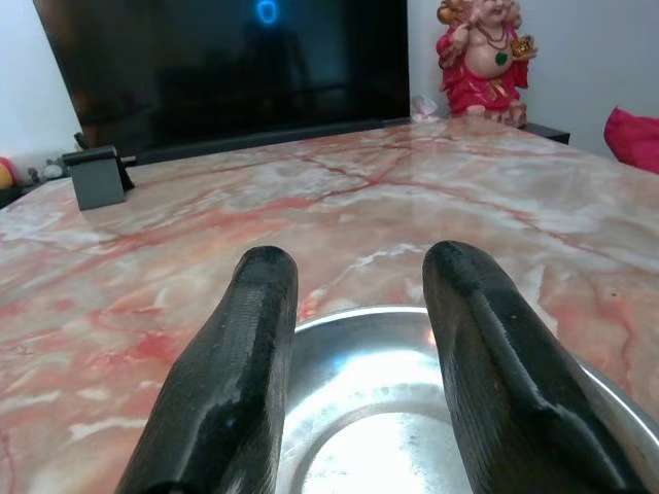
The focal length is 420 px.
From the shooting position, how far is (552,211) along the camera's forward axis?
16.14 inches

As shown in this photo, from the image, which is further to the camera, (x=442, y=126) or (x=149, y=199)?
(x=442, y=126)

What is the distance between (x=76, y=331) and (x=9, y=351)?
45 mm

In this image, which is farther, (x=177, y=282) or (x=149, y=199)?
(x=149, y=199)

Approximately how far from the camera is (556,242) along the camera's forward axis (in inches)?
13.97

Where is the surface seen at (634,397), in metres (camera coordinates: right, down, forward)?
(0.151, 0.076, 0.208)

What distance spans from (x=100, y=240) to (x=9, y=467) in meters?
0.31

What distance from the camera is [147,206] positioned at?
1.896 feet

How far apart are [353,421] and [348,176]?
416mm

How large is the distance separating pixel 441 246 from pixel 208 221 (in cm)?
43.2

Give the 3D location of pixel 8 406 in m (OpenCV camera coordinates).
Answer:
(-0.202, 0.099, 0.257)

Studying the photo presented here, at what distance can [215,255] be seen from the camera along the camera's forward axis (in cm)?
40.8

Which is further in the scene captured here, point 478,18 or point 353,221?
point 478,18

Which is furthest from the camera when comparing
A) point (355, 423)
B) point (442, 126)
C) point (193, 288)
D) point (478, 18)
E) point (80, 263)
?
point (478, 18)

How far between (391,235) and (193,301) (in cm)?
19.0

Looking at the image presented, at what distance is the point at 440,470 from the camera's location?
0.606 feet

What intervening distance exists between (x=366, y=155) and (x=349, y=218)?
25.3 cm

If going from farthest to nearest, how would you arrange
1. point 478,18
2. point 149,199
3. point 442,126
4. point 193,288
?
point 478,18
point 442,126
point 149,199
point 193,288

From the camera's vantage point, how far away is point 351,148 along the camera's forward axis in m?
0.73

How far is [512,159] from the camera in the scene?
57.5 cm

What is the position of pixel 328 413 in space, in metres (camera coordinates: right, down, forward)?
(-0.003, 0.087, 0.218)

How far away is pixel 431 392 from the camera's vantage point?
0.721ft

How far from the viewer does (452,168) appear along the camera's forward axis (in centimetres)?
56.5
